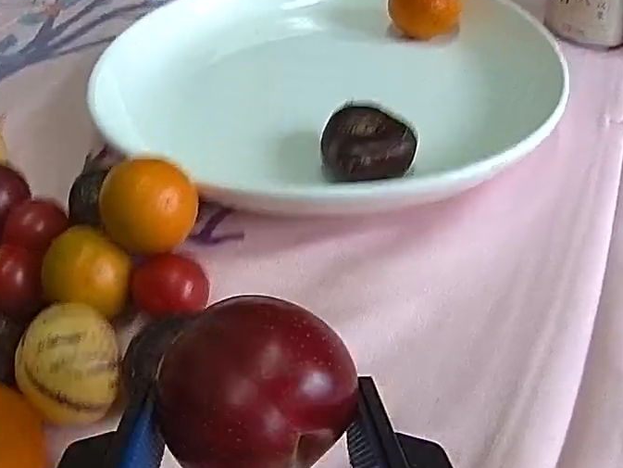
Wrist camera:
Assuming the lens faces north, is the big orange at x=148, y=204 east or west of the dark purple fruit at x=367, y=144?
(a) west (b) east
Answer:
a
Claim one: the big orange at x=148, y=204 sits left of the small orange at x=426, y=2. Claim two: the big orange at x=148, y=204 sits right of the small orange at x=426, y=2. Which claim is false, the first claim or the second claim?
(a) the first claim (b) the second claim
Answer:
b
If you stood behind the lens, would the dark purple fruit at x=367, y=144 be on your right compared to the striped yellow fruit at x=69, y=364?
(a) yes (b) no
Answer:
a
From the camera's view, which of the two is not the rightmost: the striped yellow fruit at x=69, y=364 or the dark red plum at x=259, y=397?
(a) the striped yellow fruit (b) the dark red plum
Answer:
a
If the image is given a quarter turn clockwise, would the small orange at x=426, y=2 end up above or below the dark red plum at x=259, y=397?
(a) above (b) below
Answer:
b
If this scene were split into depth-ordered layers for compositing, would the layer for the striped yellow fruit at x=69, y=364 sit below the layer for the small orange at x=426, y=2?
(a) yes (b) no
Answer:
b
